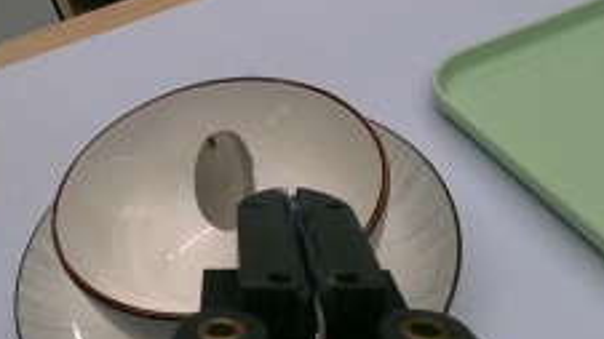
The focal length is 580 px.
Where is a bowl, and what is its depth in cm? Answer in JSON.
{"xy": [145, 169], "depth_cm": 23.6}
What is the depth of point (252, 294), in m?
0.082
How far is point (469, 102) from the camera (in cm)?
30.5
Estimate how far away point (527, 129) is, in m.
0.284
